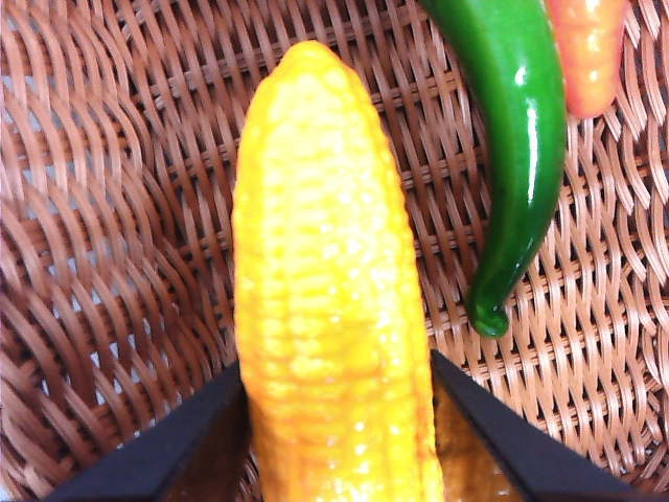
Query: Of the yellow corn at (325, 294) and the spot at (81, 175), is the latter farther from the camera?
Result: yep
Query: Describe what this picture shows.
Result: A yellow ear of corn sits between dark gripper fingers over a brown wicker surface, with a green pepper and part of an orange object nearby.
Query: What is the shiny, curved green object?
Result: A green chili pepper
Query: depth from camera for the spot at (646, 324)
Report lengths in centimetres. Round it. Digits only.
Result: 15
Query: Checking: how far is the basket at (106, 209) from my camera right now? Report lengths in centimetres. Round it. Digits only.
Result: 13
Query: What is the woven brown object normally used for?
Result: Holding or carrying things
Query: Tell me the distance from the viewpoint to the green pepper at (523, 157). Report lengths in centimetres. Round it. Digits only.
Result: 12
